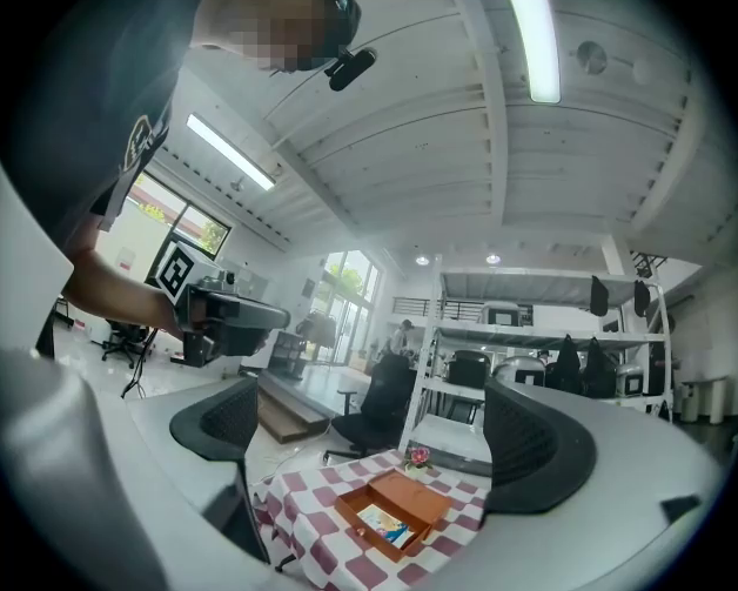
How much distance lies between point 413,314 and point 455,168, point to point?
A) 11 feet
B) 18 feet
B)

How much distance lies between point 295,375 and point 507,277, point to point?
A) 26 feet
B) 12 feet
B)

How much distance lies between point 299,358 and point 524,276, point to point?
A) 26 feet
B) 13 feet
B)

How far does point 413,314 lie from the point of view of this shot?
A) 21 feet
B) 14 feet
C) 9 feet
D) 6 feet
A)

